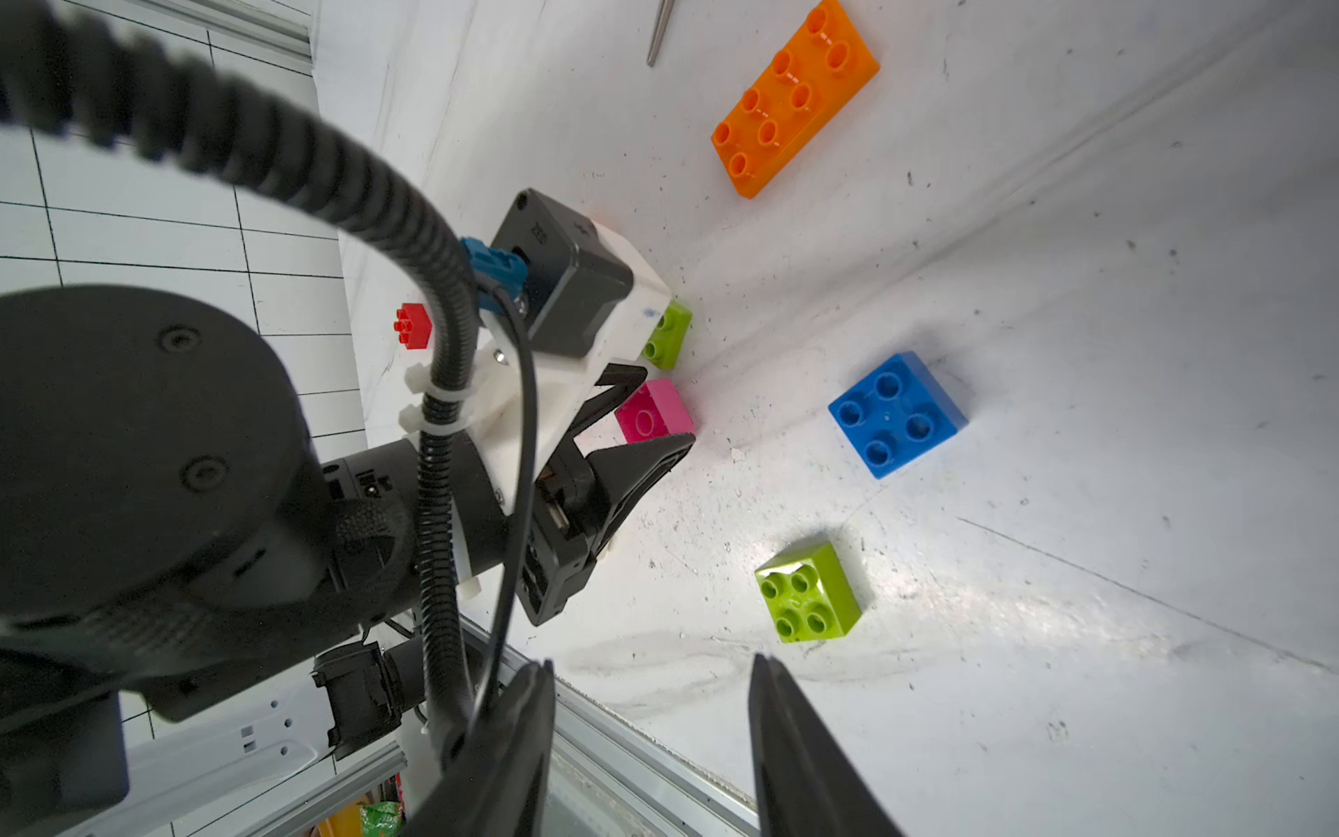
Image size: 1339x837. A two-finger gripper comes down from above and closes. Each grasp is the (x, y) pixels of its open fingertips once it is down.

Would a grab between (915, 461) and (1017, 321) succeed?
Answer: No

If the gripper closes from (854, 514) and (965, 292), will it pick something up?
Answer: Yes

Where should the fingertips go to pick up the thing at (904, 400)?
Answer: [[842, 453], [969, 364]]

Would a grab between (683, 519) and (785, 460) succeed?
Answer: No

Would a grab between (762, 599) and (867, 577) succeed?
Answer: Yes

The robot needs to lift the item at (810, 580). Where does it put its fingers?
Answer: [[784, 660], [847, 512]]

